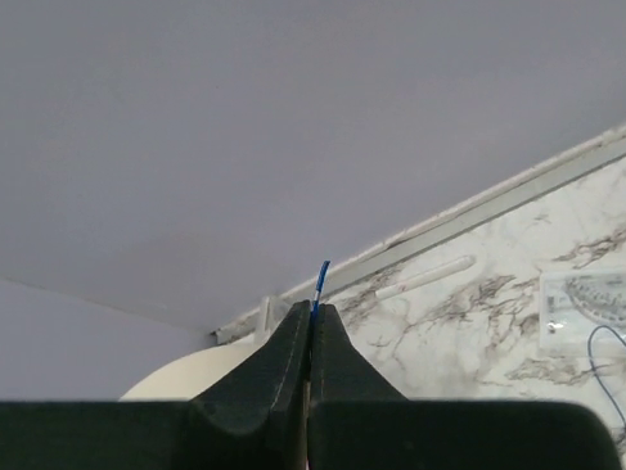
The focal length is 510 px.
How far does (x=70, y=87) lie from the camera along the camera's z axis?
1.273 feet

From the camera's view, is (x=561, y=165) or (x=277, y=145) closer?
(x=277, y=145)

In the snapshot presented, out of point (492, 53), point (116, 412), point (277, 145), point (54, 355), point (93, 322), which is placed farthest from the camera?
point (93, 322)

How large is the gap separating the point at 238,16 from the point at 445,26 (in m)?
0.153

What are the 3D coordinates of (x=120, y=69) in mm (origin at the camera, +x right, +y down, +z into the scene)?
(-141, -121, 379)

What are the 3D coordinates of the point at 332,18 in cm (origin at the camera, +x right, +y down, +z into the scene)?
(1.4, -15.4, 36.1)

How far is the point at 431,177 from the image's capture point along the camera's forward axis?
1.766ft

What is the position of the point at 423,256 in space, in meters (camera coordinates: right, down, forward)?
(0.130, 0.025, 0.585)

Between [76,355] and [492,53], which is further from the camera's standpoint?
[76,355]

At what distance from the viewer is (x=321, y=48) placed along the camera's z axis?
15.02 inches

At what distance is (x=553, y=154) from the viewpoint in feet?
1.717

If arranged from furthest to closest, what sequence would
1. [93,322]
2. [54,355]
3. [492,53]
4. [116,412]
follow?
[93,322]
[54,355]
[492,53]
[116,412]

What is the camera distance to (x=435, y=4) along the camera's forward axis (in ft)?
1.179

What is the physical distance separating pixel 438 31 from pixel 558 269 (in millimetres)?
254

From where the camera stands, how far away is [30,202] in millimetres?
496

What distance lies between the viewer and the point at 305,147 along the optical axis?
47.5cm

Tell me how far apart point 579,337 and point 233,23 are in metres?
0.389

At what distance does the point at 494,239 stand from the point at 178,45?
36.3 cm

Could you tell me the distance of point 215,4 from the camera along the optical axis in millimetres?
343

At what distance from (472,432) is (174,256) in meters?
0.606

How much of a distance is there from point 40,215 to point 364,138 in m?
0.331

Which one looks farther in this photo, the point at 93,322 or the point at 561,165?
the point at 93,322

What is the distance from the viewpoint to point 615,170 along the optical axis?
0.475 m
